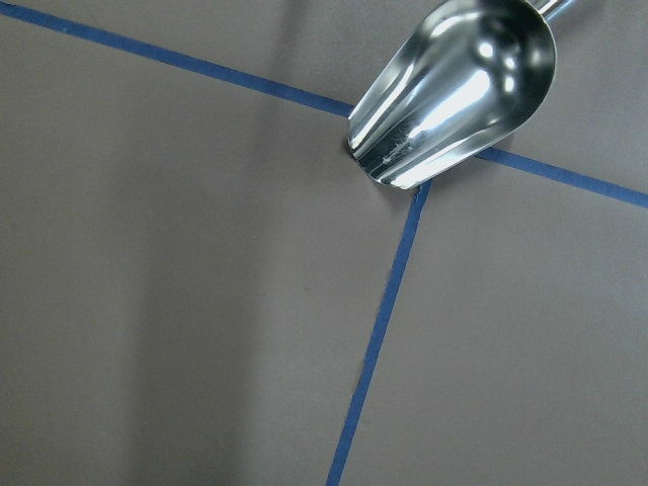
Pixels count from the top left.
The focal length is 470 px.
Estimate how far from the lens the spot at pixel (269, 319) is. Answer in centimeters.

36.0 centimeters

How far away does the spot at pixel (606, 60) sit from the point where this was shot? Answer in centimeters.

35.0 centimeters

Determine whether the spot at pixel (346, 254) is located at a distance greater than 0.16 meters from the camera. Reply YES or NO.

YES

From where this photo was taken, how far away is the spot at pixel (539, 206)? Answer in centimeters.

35.7 centimeters

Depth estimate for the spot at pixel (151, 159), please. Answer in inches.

13.8 inches

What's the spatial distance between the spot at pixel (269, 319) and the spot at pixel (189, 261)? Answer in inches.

3.0 inches

